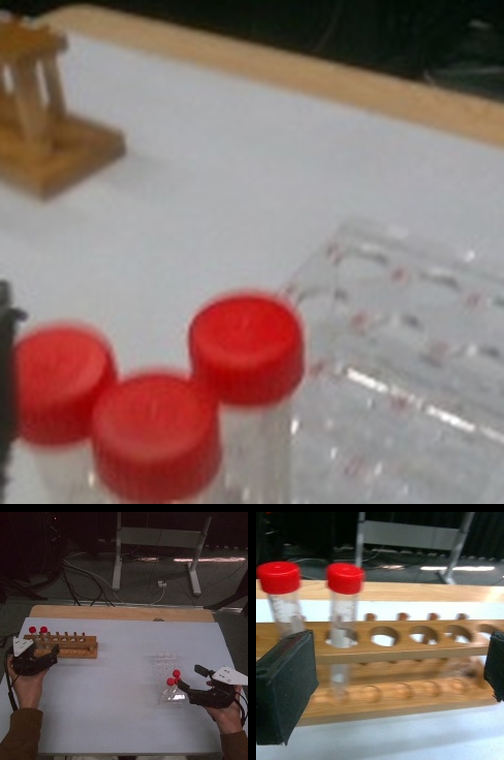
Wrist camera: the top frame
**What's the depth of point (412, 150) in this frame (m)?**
0.434m, roughly.

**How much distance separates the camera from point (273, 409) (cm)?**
It's about 12.7cm away.

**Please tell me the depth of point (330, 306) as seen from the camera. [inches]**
Roughly 8.6in.

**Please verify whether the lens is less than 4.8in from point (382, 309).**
no

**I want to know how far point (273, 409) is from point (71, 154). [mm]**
~320mm

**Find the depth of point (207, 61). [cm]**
I'd estimate 60.2cm.

